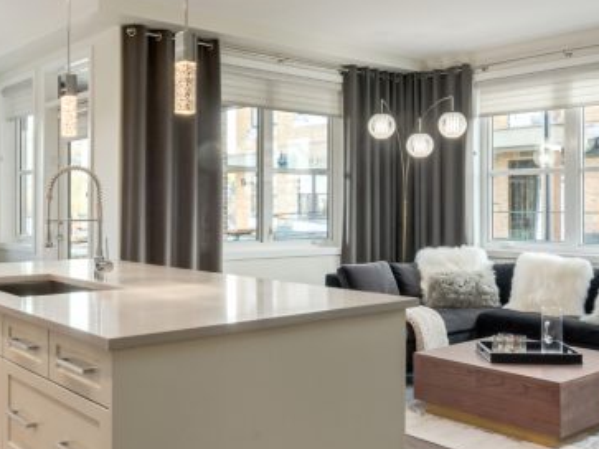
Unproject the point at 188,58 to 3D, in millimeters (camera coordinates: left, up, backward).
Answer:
(426, 635, -2807)

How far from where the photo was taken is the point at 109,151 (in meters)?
5.38

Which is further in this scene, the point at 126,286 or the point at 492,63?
the point at 492,63

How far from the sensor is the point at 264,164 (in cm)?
653

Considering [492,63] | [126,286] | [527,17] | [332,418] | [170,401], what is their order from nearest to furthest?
[170,401] < [332,418] < [126,286] < [527,17] < [492,63]

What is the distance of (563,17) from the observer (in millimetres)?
5712

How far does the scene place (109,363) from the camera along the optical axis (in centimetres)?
184

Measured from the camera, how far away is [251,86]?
630cm

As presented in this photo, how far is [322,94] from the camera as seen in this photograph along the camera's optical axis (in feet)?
22.3

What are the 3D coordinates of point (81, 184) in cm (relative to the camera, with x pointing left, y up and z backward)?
(184, 35, -618)

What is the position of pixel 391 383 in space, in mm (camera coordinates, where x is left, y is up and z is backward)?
(-304, -531, -2536)

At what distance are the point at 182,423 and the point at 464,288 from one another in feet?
14.0

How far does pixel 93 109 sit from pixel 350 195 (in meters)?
2.53

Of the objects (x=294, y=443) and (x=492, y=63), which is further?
(x=492, y=63)

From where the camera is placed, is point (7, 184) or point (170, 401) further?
point (7, 184)

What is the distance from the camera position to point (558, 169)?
21.0ft

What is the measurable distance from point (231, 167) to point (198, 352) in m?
4.44

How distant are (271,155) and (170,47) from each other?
1.52 meters

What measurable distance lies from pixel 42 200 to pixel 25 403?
4322 millimetres

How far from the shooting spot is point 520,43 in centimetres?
650

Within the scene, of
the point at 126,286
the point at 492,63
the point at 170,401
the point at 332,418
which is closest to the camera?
the point at 170,401

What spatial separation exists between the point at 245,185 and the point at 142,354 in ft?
15.2

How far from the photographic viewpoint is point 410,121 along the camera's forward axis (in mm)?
7308
